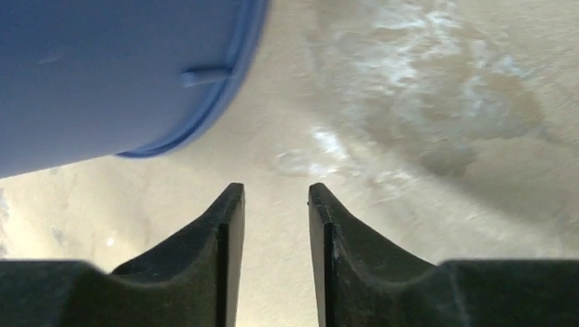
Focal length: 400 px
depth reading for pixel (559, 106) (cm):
13
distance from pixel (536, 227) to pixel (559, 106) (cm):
4
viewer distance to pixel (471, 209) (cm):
16
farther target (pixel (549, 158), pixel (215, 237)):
pixel (549, 158)
